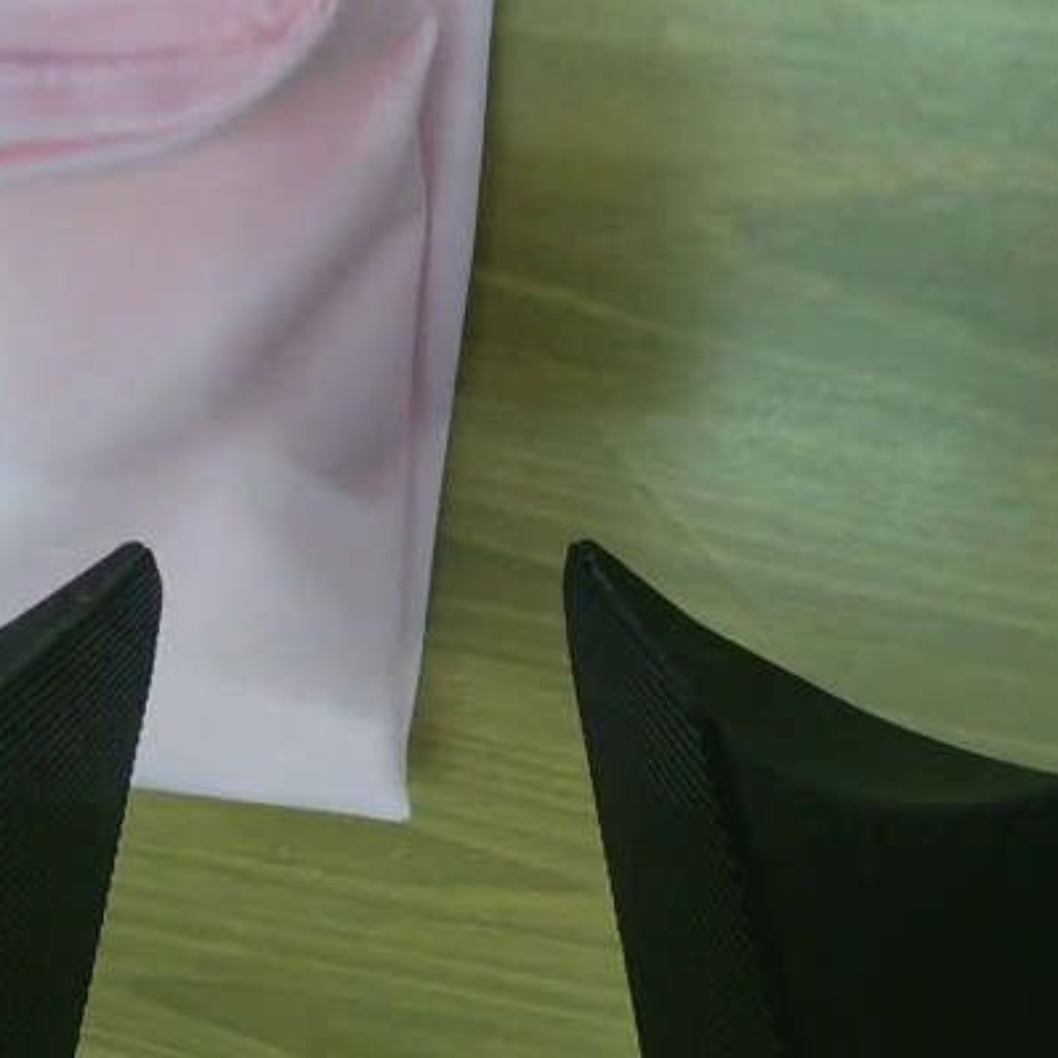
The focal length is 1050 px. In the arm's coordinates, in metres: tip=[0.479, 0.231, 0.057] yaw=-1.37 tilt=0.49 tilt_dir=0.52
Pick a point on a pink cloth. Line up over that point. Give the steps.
Pink cloth: pixel (91, 187)
Spot straight below the gripper: (396, 457)
Offset right in the picture ≈ -0.048 m
Offset up in the picture ≈ 0.046 m
Picture right, in the arm's axes = (cos(yaw), sin(yaw)) = (cos(-1.37), sin(-1.37)) = (0.199, -0.980)
Picture up, in the arm's axes = (-sin(yaw), cos(yaw)) = (0.980, 0.199)
Move = offset right · picture right + offset up · picture up = -0.048 · (0.199, -0.980) + 0.046 · (0.980, 0.199) = (0.036, 0.056) m
New position = tip + move = (0.479, 0.231) + (0.036, 0.056) = (0.515, 0.287) m
Distance to move = √(0.036² + 0.056²) = 0.067 m
Lined up before moving (within 0.02 m)? 0.067 ≥ 0.02, so no
